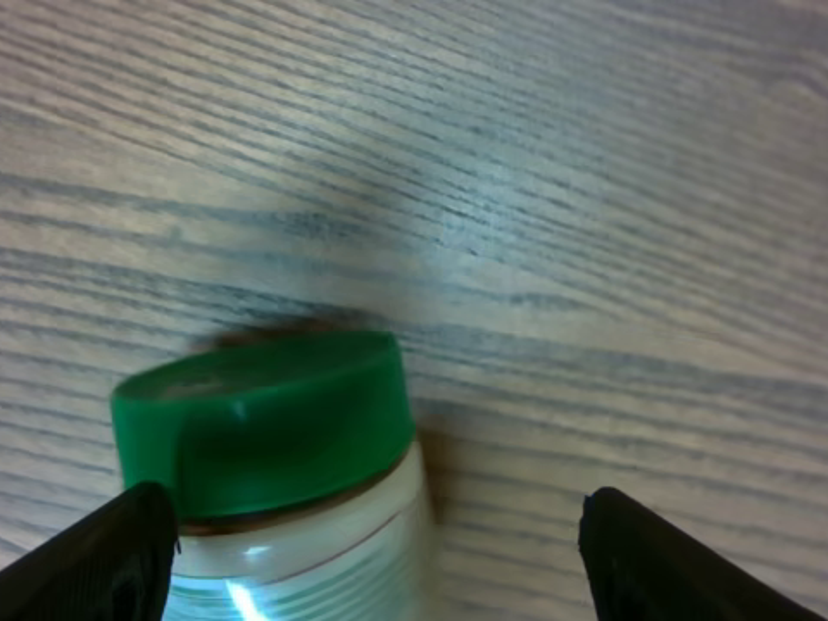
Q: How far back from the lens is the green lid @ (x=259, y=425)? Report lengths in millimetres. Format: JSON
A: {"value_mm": 117}
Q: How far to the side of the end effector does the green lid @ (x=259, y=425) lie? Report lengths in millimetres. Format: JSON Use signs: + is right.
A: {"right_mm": -26}
